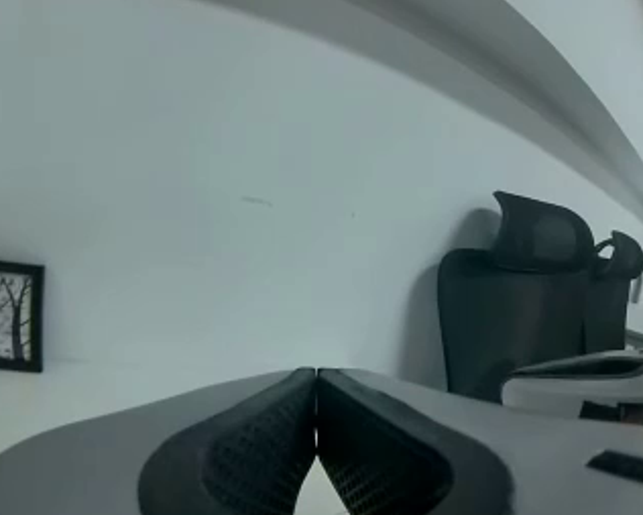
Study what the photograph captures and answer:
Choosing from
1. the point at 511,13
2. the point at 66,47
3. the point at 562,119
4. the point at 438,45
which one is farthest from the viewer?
the point at 562,119

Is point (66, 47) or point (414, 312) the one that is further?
point (414, 312)

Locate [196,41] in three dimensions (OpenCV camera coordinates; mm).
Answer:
(-184, -312, 363)

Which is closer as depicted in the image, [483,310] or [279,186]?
[279,186]

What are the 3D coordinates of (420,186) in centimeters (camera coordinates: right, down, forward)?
(19.9, -14.1, 58.9)

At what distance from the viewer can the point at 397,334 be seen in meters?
0.644

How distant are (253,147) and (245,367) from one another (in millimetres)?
361

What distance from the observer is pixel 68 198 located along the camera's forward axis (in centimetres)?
34.2

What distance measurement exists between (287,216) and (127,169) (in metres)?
0.250

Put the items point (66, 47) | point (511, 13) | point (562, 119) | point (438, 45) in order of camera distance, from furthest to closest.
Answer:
1. point (562, 119)
2. point (438, 45)
3. point (511, 13)
4. point (66, 47)

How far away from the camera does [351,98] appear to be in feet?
1.599

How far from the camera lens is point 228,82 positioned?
1.307 ft

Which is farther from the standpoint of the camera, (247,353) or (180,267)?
(247,353)

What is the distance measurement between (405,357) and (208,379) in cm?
41.8

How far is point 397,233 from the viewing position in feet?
1.929

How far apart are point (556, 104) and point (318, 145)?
844 mm

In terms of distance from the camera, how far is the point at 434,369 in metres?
0.725

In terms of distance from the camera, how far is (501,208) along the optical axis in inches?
22.57

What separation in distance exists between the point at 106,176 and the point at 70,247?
0.114 m

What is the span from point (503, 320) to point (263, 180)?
0.579 m

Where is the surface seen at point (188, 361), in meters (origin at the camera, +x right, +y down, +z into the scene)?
(-0.210, 0.169, 0.461)

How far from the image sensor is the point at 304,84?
44.7 centimetres

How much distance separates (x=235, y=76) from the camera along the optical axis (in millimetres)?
400
